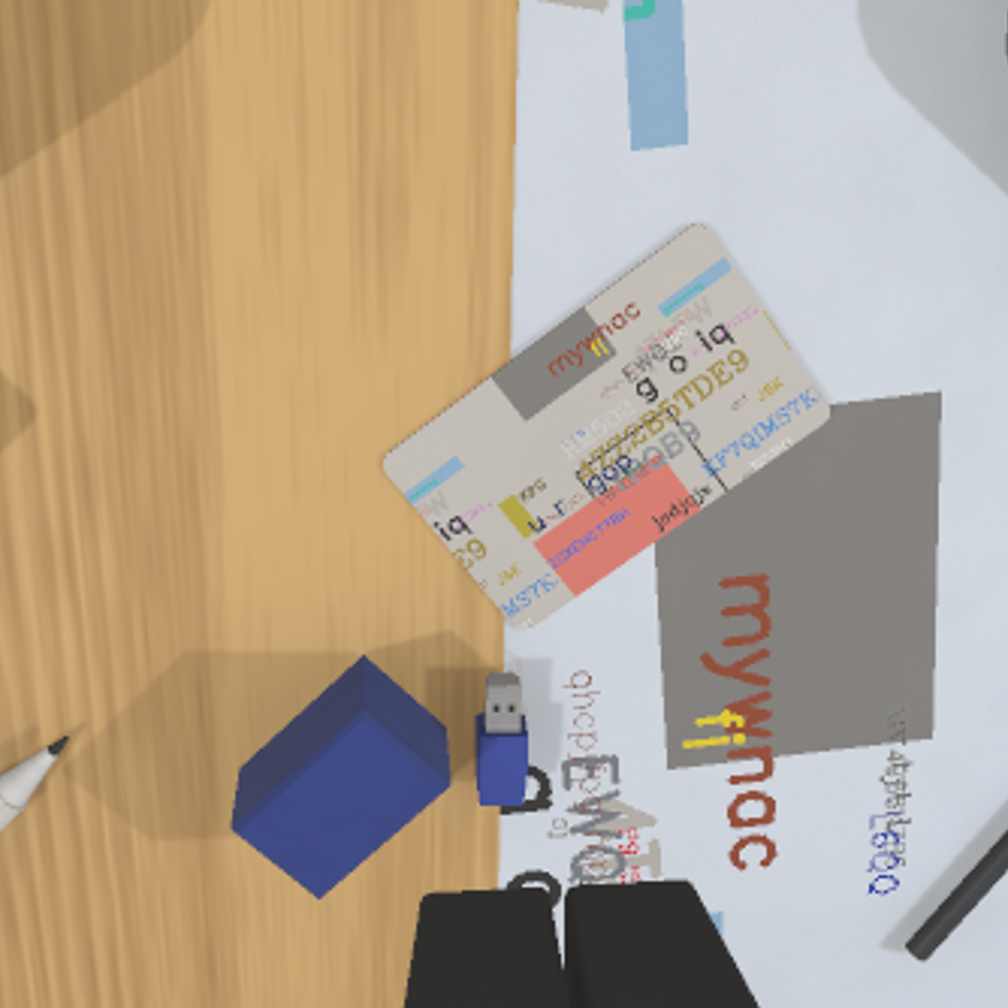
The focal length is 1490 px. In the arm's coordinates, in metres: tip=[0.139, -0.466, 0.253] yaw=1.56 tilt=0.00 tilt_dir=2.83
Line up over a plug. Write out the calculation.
Plug: at (502, 743)
Going straight down, the gripper lands at: (439, 290)
Offset right in the picture ≈ 0.011 m
Offset up in the picture ≈ -0.103 m
Picture right, in the arm's axes = (cos(yaw), sin(yaw)) = (cos(1.56), sin(1.56)) = (0.011, 1.000)
Picture up, in the arm's axes = (-sin(yaw), cos(yaw)) = (-1.000, 0.011)
Move = offset right × picture right + offset up × picture up = 0.011 × (0.011, 1.000) + (-0.103) × (-1.000, 0.011) = (0.103, 0.010) m
Goal = tip + move = (0.139, -0.466) + (0.103, 0.010) = (0.242, -0.456) m
Length of the move = √(0.103² + 0.010²) = 0.103 m
Lined up before the move (within 0.02 m)? 0.103 ≥ 0.02, so no
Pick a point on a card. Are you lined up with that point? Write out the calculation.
Card: at (608, 430)
Going straight down, the gripper lands at: (439, 290)
Offset right in the picture ≈ 0.036 m
Offset up in the picture ≈ -0.032 m
Picture right, in the arm's axes = (cos(yaw), sin(yaw)) = (cos(1.56), sin(1.56)) = (0.011, 1.000)
Picture up, in the arm's axes = (-sin(yaw), cos(yaw)) = (-1.000, 0.011)
Move = offset right × picture right + offset up × picture up = 0.036 × (0.011, 1.000) + (-0.032) × (-1.000, 0.011) = (0.032, 0.036) m
Goal = tip + move = (0.139, -0.466) + (0.032, 0.036) = (0.171, -0.430) m
Length of the move = √(0.032² + 0.036²) = 0.048 m
Lined up (within 0.02 m)? 0.048 ≥ 0.02, so no
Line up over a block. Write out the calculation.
Block: at (342, 780)
Going straight down, the gripper lands at: (439, 290)
Offset right in the picture ≈ -0.026 m
Offset up in the picture ≈ -0.100 m
Picture right, in the arm's axes = (cos(yaw), sin(yaw)) = (cos(1.56), sin(1.56)) = (0.011, 1.000)
Picture up, in the arm's axes = (-sin(yaw), cos(yaw)) = (-1.000, 0.011)
Move = offset right × picture right + offset up × picture up = -0.026 × (0.011, 1.000) + (-0.100) × (-1.000, 0.011) = (0.100, -0.027) m
Goal = tip + move = (0.139, -0.466) + (0.100, -0.027) = (0.239, -0.493) m
Length of the move = √(0.100² + (-0.027)²) = 0.104 m
Lined up before the move (within 0.02 m)? 0.104 ≥ 0.02, so no
